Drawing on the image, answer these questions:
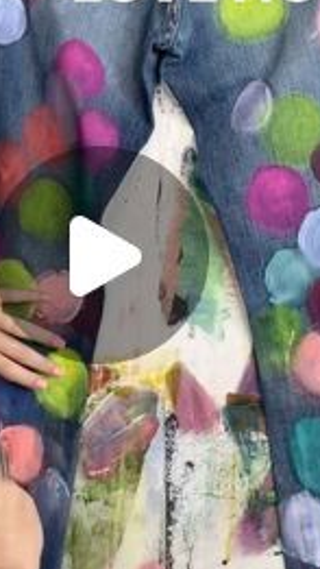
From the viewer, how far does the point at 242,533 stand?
138 centimetres

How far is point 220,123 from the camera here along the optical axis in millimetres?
1392

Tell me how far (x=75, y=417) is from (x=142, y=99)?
15.0 inches

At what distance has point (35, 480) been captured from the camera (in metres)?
1.41

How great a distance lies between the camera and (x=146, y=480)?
1.42m

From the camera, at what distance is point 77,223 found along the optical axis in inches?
56.0

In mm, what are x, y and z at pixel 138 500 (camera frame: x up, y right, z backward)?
(-250, -26, -1417)

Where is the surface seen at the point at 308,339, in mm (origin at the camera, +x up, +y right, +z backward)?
(-60, 163, -1351)

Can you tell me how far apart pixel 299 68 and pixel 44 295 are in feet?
1.29

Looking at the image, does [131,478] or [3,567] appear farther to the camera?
[131,478]

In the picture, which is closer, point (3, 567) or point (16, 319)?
point (3, 567)

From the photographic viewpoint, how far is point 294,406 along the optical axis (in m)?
1.35

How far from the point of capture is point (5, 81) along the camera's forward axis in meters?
1.44

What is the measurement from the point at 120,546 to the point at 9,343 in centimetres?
27

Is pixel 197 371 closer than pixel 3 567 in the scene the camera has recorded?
No

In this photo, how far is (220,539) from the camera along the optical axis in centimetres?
139

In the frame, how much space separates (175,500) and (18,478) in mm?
183

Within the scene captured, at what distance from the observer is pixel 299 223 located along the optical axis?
136cm

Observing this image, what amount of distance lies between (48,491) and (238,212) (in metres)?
0.39

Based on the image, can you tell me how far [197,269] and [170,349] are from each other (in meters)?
0.10

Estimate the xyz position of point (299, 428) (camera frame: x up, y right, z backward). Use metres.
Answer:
(-0.16, 0.15, -1.35)
